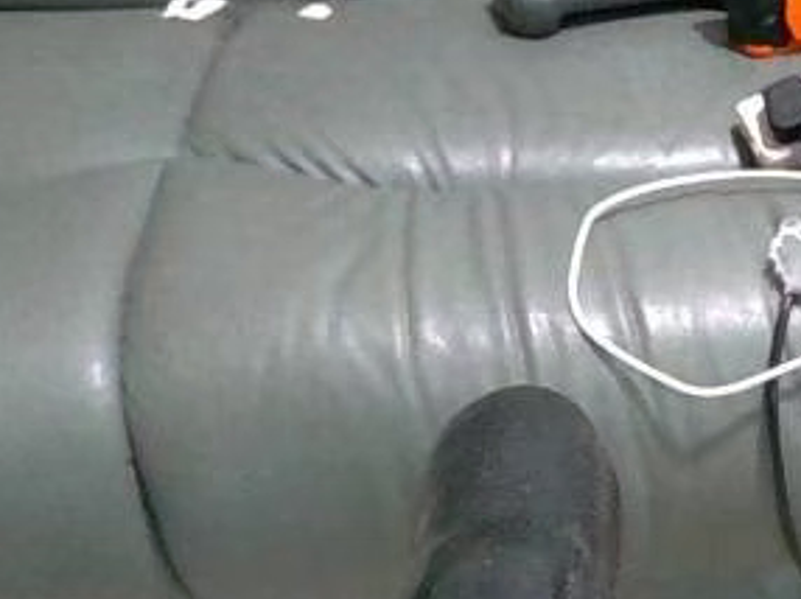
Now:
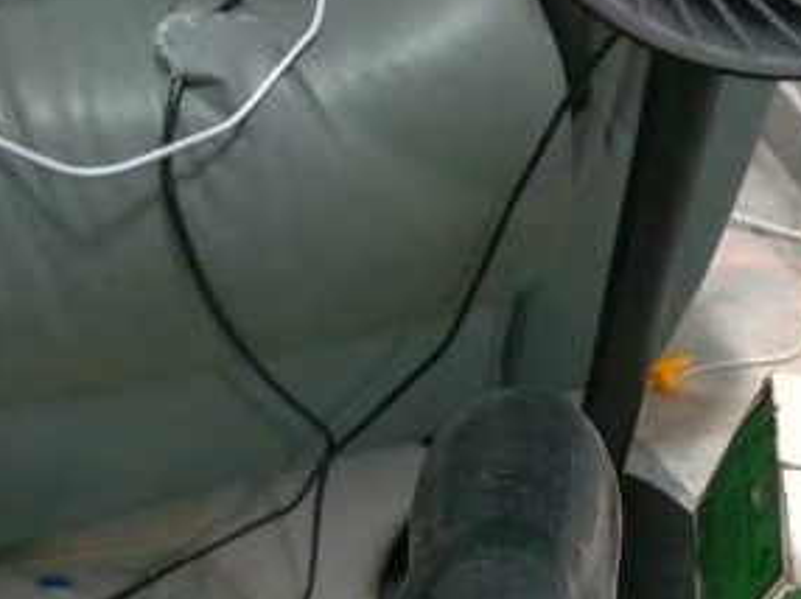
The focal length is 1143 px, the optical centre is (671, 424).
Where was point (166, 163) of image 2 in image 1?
[773, 382]
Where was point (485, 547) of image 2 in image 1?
on the gripper
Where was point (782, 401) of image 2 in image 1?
out of view
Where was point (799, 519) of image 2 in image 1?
out of view
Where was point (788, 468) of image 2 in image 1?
out of view
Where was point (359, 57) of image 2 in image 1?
out of view
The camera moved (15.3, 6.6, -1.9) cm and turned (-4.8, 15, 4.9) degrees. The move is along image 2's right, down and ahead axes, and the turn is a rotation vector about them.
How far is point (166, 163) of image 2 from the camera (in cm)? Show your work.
Match in image 1: (773, 382)
Lens distortion: small
Corrected for the turn = (773, 382) rotated by (4.8, -15, -4.9) degrees = (463, 288)
Disparity in x = 463 - 166 = 297 px
Pixels from centre = 463 - 671 = -208 px
Depth = (focal length · move right - pixels from centre · move ahead) / disparity = (1143 · 15.3 - (-208) · (-1.9)) / 297 = (17487.9 - 395.2) / 297 = 17092.7 / 297 = 57.6 cm
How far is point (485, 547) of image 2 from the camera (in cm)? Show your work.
Match in image 1: it moves with the camera, so can't triangulate
Depth ≈ 7.3 cm
